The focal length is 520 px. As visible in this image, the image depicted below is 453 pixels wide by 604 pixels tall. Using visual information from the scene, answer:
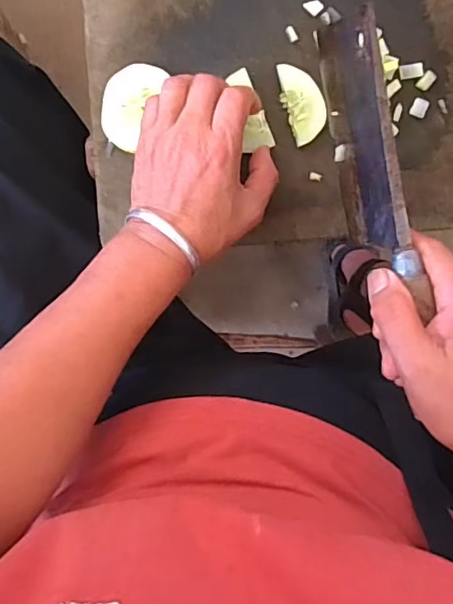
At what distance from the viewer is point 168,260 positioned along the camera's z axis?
0.348m

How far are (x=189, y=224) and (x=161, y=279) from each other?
4.2cm

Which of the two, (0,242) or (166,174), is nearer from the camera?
(166,174)

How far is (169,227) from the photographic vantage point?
35.0cm

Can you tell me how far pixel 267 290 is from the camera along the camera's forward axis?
822 millimetres

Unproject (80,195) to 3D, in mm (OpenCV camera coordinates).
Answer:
(-116, -90, 412)

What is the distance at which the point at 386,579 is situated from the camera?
0.245 metres

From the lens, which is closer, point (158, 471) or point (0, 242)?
point (158, 471)

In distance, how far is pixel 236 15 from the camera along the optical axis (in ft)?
1.297

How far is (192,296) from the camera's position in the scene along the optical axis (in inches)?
34.56

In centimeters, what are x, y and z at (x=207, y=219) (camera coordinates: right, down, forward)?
(-1.2, -6.1, 35.3)

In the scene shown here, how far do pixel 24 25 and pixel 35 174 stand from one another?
523mm

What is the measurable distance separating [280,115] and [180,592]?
1.070ft

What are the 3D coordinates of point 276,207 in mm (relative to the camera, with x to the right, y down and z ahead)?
(41, -83, 420)

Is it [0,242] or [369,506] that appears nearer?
[369,506]

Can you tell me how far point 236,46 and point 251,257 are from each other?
0.431 metres

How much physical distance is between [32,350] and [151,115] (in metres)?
0.172

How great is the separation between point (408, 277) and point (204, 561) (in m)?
0.181

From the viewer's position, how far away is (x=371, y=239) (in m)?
0.353

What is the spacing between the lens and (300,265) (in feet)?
2.638

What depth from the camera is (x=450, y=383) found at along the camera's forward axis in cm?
27.8
